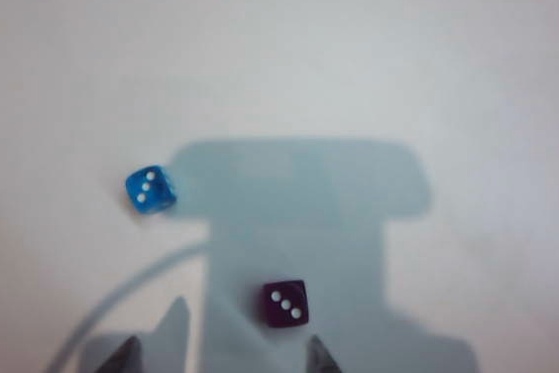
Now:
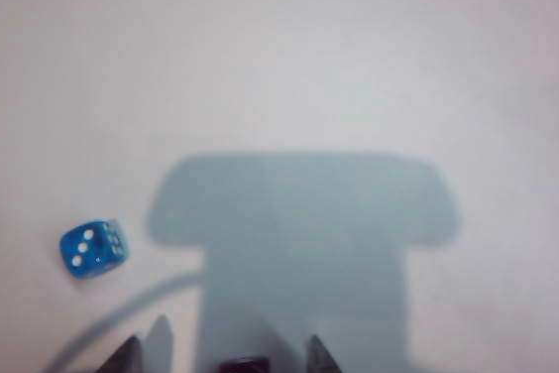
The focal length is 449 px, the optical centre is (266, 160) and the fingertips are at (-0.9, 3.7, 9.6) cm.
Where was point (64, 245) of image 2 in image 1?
[130, 183]
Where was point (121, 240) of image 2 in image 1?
[173, 184]
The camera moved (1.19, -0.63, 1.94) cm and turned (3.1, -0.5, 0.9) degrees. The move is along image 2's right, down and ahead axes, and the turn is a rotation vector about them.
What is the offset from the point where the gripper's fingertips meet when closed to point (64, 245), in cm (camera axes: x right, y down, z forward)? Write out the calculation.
Match in image 1: (130, 183)
Lens distortion: small
Corrected for the turn = (130, 183) rotated by (-3.1, 0.5, -0.9) degrees = (134, 209)
Shift in x = 134 − 64 = 70 px
Pixels from centre = 134 − 266 = -132 px
Depth = (focal length × move right − pixels from centre × move ahead) ÷ shift = (449 × 1.19 − (-132) × 1.94) ÷ 70 = (534.31 − (-256.08)) ÷ 70 = 790.39 ÷ 70 = 11.3 cm
Right of the camera = (x − centre x) × depth ÷ focal length = (64 − 266) × 11.3 ÷ 449 = -5.1 cm
Down from the camera = (y − centre y) × depth ÷ focal length = (245 − 160) × 11.3 ÷ 449 = 2.1 cm
Offset = (right, down, depth) − fingertips = (-5.1, 2.1, 11.3) − (-0.9, 3.7, 9.6) = (-4.2, -1.6, 1.7) cm
Between the fingers? no
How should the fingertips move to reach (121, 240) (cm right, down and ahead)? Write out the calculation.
Match in image 1: (173, 184)
Lens distortion: small
Corrected for the turn = (173, 184) rotated by (-3.1, 0.5, -0.9) degrees = (177, 210)
Shift in x = 177 − 121 = 56 px
Pixels from centre = 177 − 266 = -89 px
Depth = (focal length × move right − pixels from centre × move ahead) ÷ shift = (449 × 1.19 − (-89) × 1.94) ÷ 56 = (534.31 − (-172.66)) ÷ 56 = 706.97 ÷ 56 = 12.6 cm
Right of the camera = (x − centre x) × depth ÷ focal length = (121 − 266) × 12.6 ÷ 449 = -4.1 cm
Down from the camera = (y − centre y) × depth ÷ focal length = (240 − 160) × 12.6 ÷ 449 = 2.2 cm
Offset = (right, down, depth) − fingertips = (-4.1, 2.2, 12.6) − (-0.9, 3.7, 9.6) = (-3.2, -1.5, 3.0) cm
Between the fingers? no
